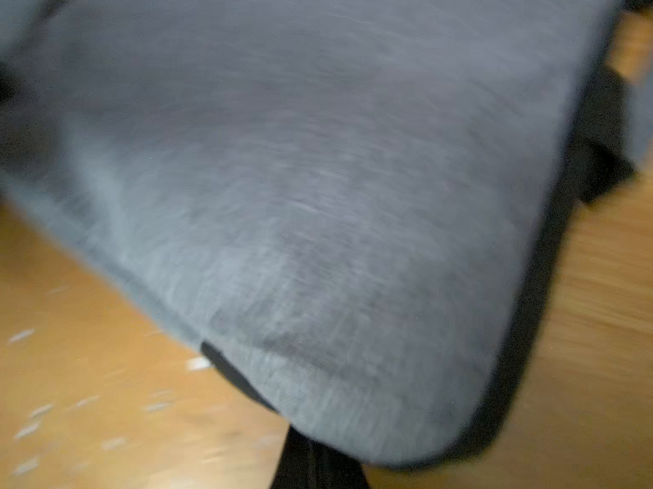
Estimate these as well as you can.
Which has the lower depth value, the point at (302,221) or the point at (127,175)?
The point at (302,221).
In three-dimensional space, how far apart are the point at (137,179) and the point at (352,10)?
113mm.
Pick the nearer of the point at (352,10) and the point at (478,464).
The point at (478,464).
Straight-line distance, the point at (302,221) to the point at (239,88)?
64mm.
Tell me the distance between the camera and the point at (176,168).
106mm.
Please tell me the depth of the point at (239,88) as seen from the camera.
114mm.
